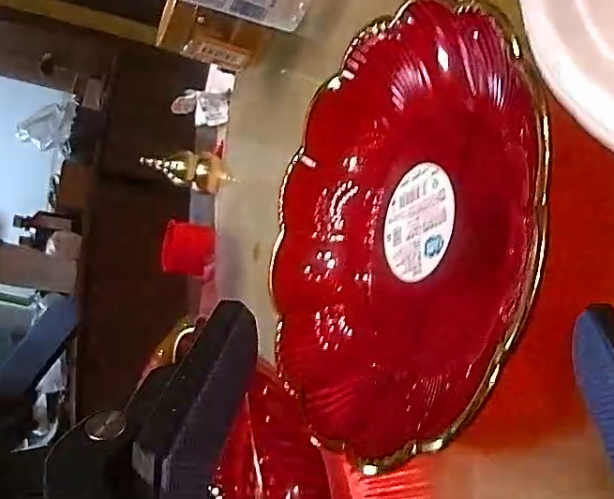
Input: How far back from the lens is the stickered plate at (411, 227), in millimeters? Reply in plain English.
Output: Its depth is about 208 millimetres.
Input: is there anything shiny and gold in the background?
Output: yes, there's a shiny gold ornament-like thing back there.
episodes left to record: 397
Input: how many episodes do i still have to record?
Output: 397 episodes
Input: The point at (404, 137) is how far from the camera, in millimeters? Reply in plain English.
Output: Somewhere near 213 millimetres.
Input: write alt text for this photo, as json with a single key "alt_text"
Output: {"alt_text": "a glossy red scalloped dish with a gold rim and a white oval sticker, seen between the open jaws of a dark gripper"}
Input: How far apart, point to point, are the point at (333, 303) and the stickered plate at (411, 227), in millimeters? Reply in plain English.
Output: The distance is about 48 millimetres.
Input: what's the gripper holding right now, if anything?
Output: it doesn't look like it's holding anything, its jaws are open.
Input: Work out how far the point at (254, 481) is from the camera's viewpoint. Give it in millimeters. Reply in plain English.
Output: The camera is 201 millimetres from the point at (254, 481).
